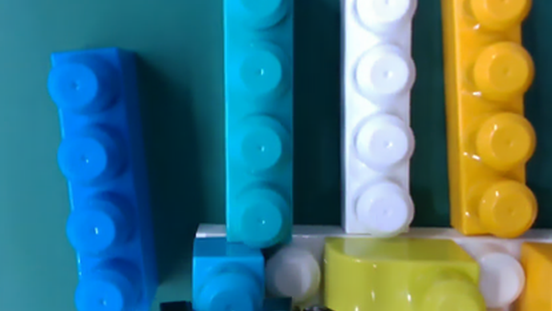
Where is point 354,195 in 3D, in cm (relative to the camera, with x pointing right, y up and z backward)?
(3.8, -2.0, -29.8)

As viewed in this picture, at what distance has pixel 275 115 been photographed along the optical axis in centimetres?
26.5

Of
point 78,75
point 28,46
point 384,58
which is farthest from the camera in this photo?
point 28,46

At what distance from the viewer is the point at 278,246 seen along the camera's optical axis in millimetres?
289

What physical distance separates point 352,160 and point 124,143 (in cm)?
10.9

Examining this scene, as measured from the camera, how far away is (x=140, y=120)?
1.004ft

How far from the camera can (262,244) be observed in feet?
0.867

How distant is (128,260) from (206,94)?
9.4cm

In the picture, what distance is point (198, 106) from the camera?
313 mm

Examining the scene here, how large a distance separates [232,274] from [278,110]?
0.081m

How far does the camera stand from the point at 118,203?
268 millimetres

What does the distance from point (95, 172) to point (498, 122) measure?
183mm

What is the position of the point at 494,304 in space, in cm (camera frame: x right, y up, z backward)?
(10.2, -7.0, -29.2)

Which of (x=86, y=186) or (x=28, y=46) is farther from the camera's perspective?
(x=28, y=46)

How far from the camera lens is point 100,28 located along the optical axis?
0.305 m

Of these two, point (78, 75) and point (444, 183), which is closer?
point (78, 75)

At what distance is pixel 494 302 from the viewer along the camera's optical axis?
292mm

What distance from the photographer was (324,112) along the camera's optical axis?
0.317 meters

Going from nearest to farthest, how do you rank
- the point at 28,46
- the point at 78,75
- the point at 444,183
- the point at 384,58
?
the point at 78,75, the point at 384,58, the point at 28,46, the point at 444,183

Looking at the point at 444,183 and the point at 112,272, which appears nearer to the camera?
the point at 112,272

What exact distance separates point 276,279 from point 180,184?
7.4cm

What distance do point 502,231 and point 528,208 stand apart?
0.016 metres

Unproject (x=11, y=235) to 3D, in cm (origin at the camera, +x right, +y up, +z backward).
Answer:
(-14.4, -4.3, -31.9)
